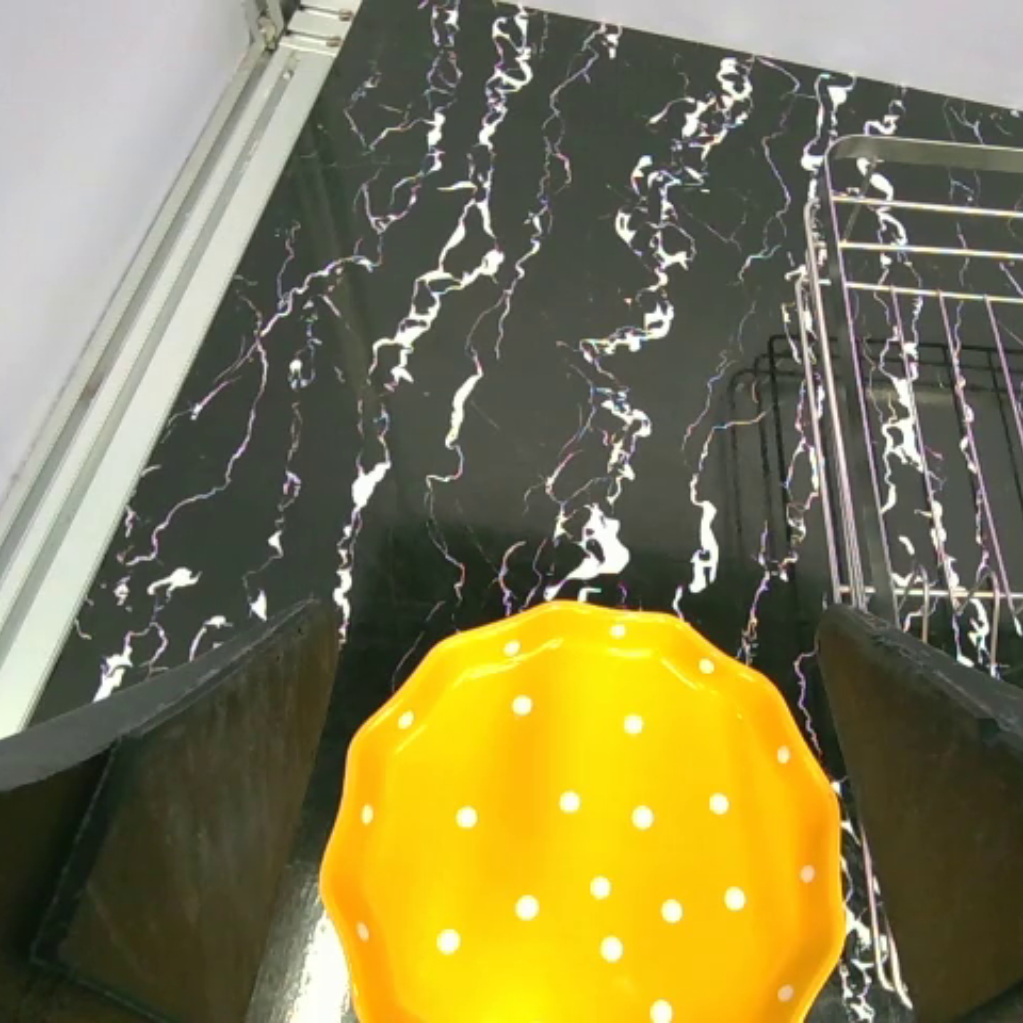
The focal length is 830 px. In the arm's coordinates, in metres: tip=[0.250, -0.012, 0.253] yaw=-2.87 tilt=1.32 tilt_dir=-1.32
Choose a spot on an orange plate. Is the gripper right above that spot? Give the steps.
Orange plate: pixel (587, 830)
Spot straight below the gripper: (536, 791)
Offset right in the picture: about 0.020 m
Offset up in the picture: about -0.014 m
Picture right, in the arm's axes = (cos(yaw), sin(yaw)) = (cos(-2.87), sin(-2.87)) = (-0.963, -0.268)
Picture up, in the arm's axes = (-sin(yaw), cos(yaw)) = (0.268, -0.963)
Move = offset right * picture right + offset up * picture up = 0.020 * (-0.963, -0.268) + (-0.014) * (0.268, -0.963) = (-0.023, 0.008) m
New position = tip + move = (0.250, -0.012) + (-0.023, 0.008) = (0.227, -0.004) m
Distance to move = sqrt((-0.023)^2 + 0.008^2) = 0.024 m
Lined up (within 0.02 m)? 0.024 >= 0.02, so no
